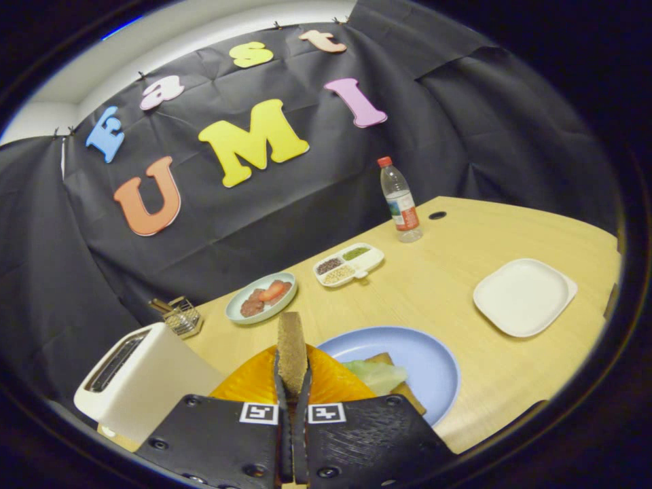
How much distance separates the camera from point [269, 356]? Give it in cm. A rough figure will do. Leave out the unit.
11

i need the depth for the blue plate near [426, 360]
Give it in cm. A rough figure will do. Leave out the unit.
20

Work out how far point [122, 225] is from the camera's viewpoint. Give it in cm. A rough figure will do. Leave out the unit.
60

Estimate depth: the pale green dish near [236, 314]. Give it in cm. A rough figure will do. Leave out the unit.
48

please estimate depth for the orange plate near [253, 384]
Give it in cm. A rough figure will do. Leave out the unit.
8

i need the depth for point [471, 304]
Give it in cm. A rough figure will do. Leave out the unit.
27

